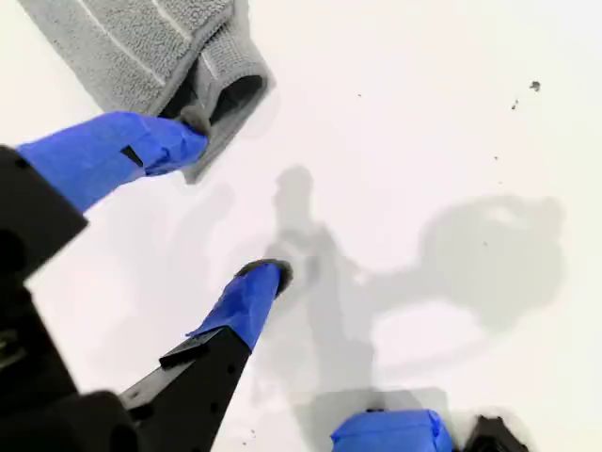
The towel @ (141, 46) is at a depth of eighteen centimetres.
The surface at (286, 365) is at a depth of twenty-two centimetres.
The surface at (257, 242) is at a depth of twenty-one centimetres.
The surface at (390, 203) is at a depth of eighteen centimetres.
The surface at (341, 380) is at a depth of twenty-one centimetres.
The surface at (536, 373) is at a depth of eighteen centimetres.
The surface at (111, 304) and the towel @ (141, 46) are fourteen centimetres apart.
